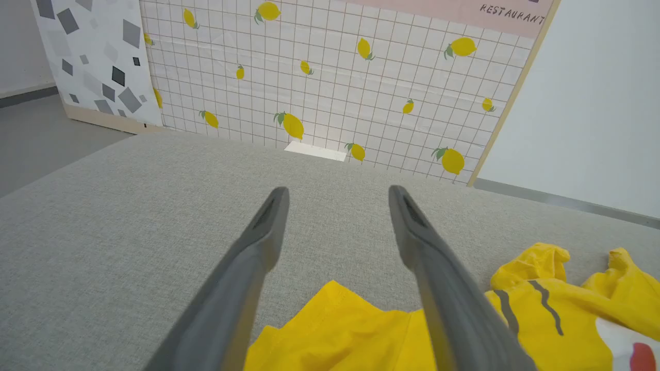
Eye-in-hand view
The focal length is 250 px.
What's the straight distance from the surface at (224, 194) over to the surface at (125, 121)? [cm] Answer in a sentence. -> Measured in 3D, the distance from the surface at (224, 194) to the surface at (125, 121) is 109.6 centimeters.
How far into the scene is the surface at (318, 343), counting from the camera? [cm] Answer in a sentence. -> The surface at (318, 343) sits 16.3 centimeters from the camera.
What's the difference between how far the surface at (300, 45) is and how far the surface at (438, 203) is from the camera? [cm] Answer in a sentence. -> Depth-wise, the surface at (300, 45) exceeds the surface at (438, 203) by 43.6 centimeters.
Measure how far the surface at (318, 343) and the surface at (71, 128) are from each other. [cm] Answer in a sentence. -> The vector from the surface at (318, 343) to the surface at (71, 128) has a length of 147.0 centimeters.
the depth at the surface at (71, 128)? [cm] Answer in a sentence. -> The estimated depth of the surface at (71, 128) from the camera is 105.6 centimeters.
Depth to the surface at (476, 129), please. [cm] Answer in a sentence. -> The surface at (476, 129) appears at a camera distance of 80.0 centimeters.
how far is the surface at (438, 203) from the surface at (476, 129) in real life
[cm] Answer in a sentence. -> The surface at (476, 129) and the surface at (438, 203) are 59.4 centimeters apart.
Given the surface at (125, 121) and the surface at (224, 194), return the one farther from the camera. Answer in a sentence. -> Between the surface at (125, 121) and the surface at (224, 194), the greater distance from the camera belongs to the surface at (125, 121).
